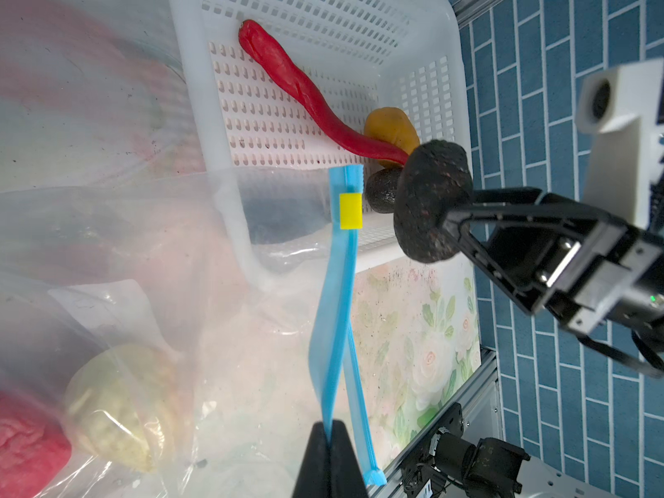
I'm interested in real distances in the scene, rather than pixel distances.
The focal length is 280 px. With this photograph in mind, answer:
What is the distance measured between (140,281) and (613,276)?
0.31m

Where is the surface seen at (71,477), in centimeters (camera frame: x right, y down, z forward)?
(-19.5, 15.9, 19.1)

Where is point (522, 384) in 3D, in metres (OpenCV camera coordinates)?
(0.473, 0.317, 0.678)

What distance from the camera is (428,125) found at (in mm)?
393

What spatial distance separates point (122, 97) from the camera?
230 millimetres

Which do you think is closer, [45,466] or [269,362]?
[45,466]

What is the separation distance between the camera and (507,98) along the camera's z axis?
2.000 feet

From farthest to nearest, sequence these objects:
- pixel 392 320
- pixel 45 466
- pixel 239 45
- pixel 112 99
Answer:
1. pixel 392 320
2. pixel 239 45
3. pixel 112 99
4. pixel 45 466

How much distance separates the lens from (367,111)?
42.2 cm

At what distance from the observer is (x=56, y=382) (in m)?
0.19

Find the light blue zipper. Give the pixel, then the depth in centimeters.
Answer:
(335, 302), 8.3 centimeters

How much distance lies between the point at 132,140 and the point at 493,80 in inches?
26.86

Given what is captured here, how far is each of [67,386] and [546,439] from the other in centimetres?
92.5

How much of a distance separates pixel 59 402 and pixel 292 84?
31.1cm

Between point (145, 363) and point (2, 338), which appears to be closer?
point (2, 338)

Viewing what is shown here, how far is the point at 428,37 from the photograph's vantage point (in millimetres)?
378

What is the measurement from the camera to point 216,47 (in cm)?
27.7

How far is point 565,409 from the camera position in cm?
62.1
